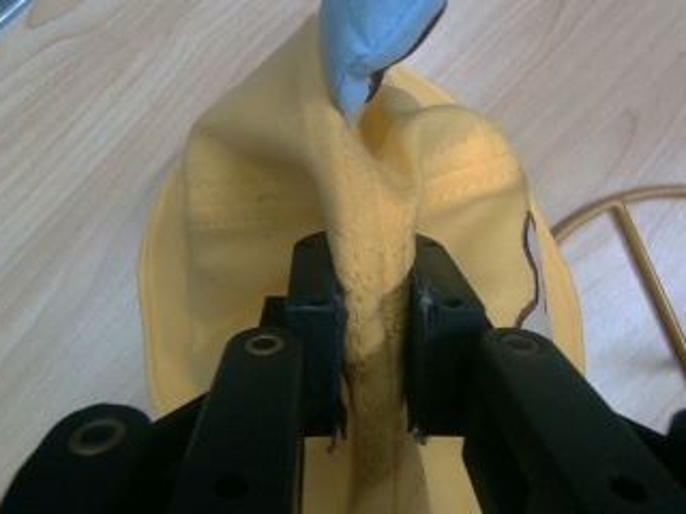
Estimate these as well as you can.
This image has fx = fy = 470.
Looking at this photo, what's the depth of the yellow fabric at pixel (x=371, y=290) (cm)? about 8.8 cm
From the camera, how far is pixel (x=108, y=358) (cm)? about 20.8 cm
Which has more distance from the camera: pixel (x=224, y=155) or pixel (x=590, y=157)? pixel (x=590, y=157)
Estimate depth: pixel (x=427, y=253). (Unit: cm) about 10.0 cm
